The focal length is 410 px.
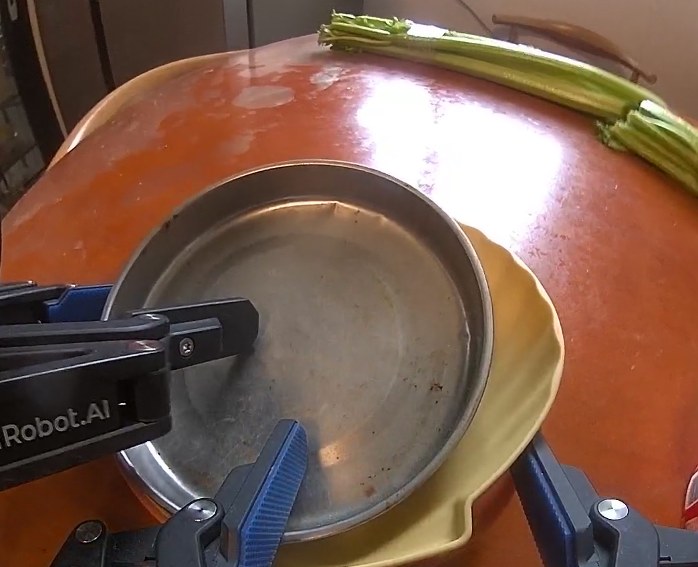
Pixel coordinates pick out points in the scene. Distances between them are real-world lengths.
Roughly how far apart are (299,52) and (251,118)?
19.9 centimetres

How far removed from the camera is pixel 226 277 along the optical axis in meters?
0.158

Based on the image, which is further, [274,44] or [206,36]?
[206,36]

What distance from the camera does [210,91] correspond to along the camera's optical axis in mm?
387

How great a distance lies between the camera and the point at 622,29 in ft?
2.712

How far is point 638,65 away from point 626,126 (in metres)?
0.805

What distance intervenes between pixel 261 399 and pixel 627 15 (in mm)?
1314

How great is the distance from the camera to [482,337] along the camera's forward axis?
0.119 meters

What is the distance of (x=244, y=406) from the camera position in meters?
0.132

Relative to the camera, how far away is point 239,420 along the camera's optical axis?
0.424 feet

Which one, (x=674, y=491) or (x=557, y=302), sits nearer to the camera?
(x=674, y=491)

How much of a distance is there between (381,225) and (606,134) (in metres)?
0.309

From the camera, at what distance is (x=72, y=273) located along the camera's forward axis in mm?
217

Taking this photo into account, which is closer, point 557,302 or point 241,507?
point 241,507

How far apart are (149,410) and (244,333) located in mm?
67

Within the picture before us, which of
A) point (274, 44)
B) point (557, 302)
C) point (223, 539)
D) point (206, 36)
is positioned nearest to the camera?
point (223, 539)

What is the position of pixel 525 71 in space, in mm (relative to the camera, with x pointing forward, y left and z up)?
(379, -181, 236)

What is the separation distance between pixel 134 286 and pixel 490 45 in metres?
0.424

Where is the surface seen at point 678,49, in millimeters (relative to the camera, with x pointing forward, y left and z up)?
(762, -903, 723)

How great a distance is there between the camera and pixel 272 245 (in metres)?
0.163

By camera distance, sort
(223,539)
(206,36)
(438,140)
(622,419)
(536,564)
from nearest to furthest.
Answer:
1. (223,539)
2. (536,564)
3. (622,419)
4. (438,140)
5. (206,36)

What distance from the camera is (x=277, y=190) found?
0.165 metres

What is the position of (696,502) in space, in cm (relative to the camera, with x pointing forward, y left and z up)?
(10.5, -13.8, -8.7)
